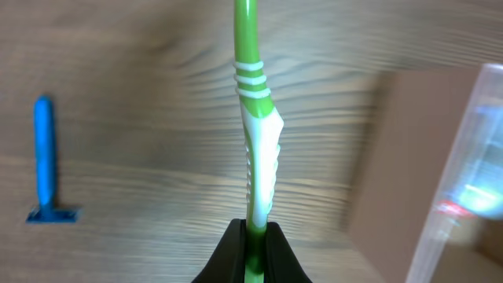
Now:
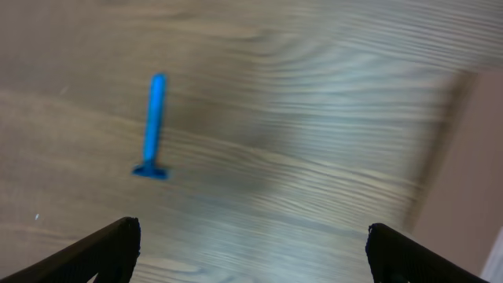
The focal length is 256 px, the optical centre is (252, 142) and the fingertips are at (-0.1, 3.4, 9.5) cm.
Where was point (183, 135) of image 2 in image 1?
[88, 168]
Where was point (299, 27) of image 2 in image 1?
[211, 32]
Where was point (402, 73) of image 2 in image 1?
[324, 77]
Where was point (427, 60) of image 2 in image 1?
[348, 62]
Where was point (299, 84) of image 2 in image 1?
[221, 96]
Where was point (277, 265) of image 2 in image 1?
out of view
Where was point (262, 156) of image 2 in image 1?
[187, 179]
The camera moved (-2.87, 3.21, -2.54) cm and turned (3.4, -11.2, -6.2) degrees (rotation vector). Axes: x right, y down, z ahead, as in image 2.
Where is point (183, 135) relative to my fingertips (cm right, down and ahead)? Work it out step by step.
In image 1: (88, 168)
Lens distortion: small
Without the rotation = (88, 168) rotated by (-3.4, 11.2, 6.2) degrees = (148, 166)
Shift in x = 148 - 183 = -35 px
Pixels from centre = 148 - 252 = -104 px
Depth = (focal length * move right - pixels from centre * move ahead) / shift = (256 * (-2.87) - (-104) * (-2.54)) / (-35) = (-734.72 - 264.16) / (-35) = -998.88 / (-35) = 28.5 cm
Right of the camera = (x - centre x) * depth / focal length = (183 - 252) * 28.5 / 256 = -7.7 cm
Down from the camera = (y - centre y) * depth / focal length = (135 - 142) * 28.5 / 256 = -0.8 cm
From the fingertips = (right, down, depth) - fingertips = (-7.7, -0.8, 28.5) - (-0.1, 3.4, 9.5) = (-7.6, -4.2, 19.0) cm
Between the fingers? no
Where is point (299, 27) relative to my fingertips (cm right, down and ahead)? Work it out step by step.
In image 1: (211, 32)
Lens distortion: small
Without the rotation = (211, 32) rotated by (-3.4, 11.2, 6.2) degrees = (273, 49)
Shift in x = 273 - 299 = -26 px
Pixels from centre = 273 - 252 = 21 px
Depth = (focal length * move right - pixels from centre * move ahead) / shift = (256 * (-2.87) - 21 * (-2.54)) / (-26) = (-734.72 - (-53.34)) / (-26) = -681.38 / (-26) = 26.2 cm
Right of the camera = (x - centre x) * depth / focal length = (299 - 252) * 26.2 / 256 = 4.8 cm
Down from the camera = (y - centre y) * depth / focal length = (27 - 142) * 26.2 / 256 = -11.8 cm
From the fingertips = (right, down, depth) - fingertips = (4.8, -11.8, 26.2) - (-0.1, 3.4, 9.5) = (4.9, -15.2, 16.7) cm
Between the fingers? no
